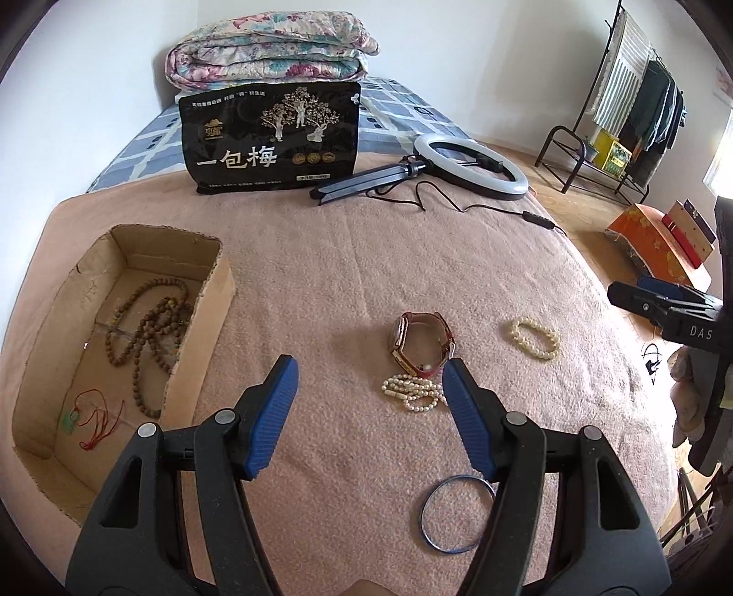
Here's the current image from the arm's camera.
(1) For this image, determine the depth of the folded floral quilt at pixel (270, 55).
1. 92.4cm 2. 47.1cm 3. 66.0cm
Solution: 3
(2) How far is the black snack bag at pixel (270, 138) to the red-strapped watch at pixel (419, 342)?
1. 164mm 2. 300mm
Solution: 2
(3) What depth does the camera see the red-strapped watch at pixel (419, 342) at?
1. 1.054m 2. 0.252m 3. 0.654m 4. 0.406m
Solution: 2
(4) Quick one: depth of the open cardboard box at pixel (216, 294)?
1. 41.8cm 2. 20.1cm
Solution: 2
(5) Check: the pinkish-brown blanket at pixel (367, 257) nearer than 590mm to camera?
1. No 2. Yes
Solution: 2
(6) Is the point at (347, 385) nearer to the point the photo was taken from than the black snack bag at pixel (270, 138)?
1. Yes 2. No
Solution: 1
